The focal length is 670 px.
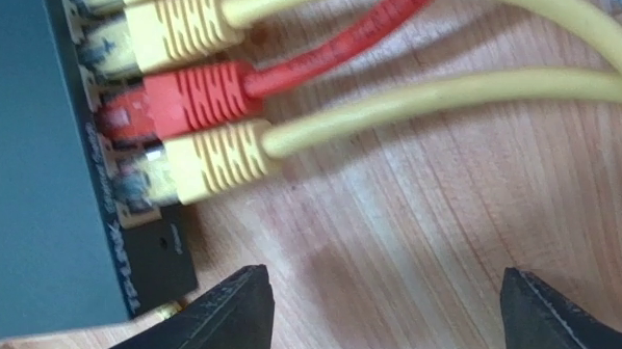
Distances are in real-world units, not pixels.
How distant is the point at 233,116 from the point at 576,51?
7.4 centimetres

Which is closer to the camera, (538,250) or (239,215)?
(538,250)

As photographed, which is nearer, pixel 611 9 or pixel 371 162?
pixel 611 9

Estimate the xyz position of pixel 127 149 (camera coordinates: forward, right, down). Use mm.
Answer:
(154, -40, -5)

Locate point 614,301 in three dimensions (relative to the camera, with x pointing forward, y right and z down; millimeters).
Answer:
(139, 67, 28)

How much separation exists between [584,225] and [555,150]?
18 mm

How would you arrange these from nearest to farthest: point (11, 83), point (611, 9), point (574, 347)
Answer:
point (574, 347)
point (611, 9)
point (11, 83)

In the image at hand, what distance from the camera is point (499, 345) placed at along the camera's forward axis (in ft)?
0.492

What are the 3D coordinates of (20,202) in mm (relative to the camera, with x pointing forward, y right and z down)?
(158, -64, 6)

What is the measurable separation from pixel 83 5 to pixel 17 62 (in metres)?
0.019

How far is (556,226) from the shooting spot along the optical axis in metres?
0.142

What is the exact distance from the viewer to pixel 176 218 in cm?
16.6

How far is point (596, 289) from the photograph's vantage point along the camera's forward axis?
141 millimetres

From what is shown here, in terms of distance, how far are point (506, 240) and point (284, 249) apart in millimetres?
54

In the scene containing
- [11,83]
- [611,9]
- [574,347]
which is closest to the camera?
[574,347]

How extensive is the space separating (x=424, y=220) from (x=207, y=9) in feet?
0.215

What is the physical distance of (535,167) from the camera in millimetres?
143

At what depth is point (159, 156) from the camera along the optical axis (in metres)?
0.151

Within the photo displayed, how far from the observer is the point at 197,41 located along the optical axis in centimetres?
14.5

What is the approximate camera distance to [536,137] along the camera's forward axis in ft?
0.465

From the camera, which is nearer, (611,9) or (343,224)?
(611,9)

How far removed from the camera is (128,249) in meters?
0.153

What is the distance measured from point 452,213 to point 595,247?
0.032m
